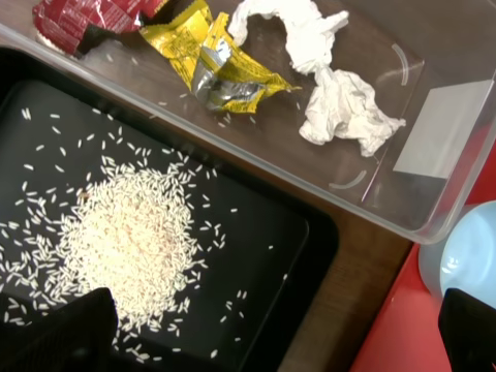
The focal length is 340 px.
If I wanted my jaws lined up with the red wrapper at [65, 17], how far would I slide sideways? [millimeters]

Something like 137 mm to the left.

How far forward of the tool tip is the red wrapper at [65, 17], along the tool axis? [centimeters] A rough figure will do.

Roughly 17 cm ahead of the tips.

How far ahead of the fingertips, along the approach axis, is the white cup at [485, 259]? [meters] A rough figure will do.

About 0.22 m, forward only.

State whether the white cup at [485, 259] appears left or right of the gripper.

The answer is right.

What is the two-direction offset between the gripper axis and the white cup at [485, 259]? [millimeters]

You'd move 219 mm to the right and 154 mm down.

